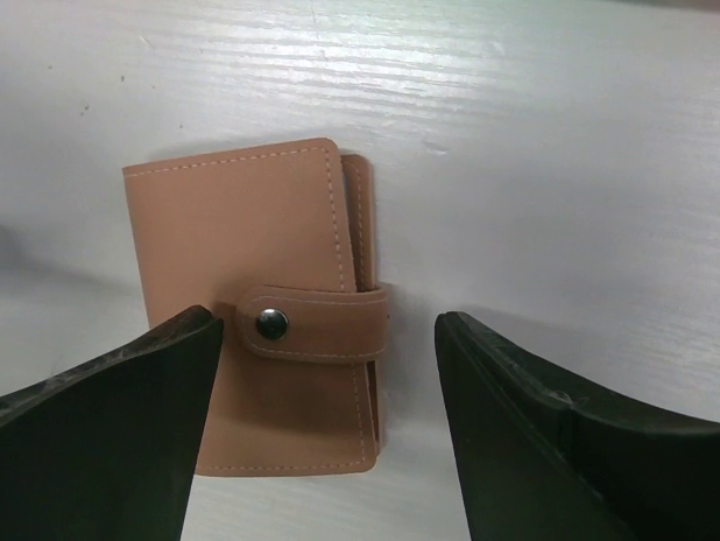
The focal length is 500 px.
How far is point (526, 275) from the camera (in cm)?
15.8
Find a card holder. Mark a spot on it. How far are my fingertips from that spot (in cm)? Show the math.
Where the fingertips would meet: at (325, 321), depth ≈ 14.9 cm
Card holder: at (253, 223), depth ≈ 14.9 cm
Ahead = object depth - fingertip depth = 14.9 - 14.9 = 0.0 cm
Right of the fingertips ≈ -2.1 cm
Down from the fingertips ≈ -2.9 cm
Distance = √(ahead² + right² + down²) = √(0.0² + (-2.1)² + (-2.9)²) = 3.6 cm
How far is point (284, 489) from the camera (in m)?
0.192
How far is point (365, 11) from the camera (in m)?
0.152
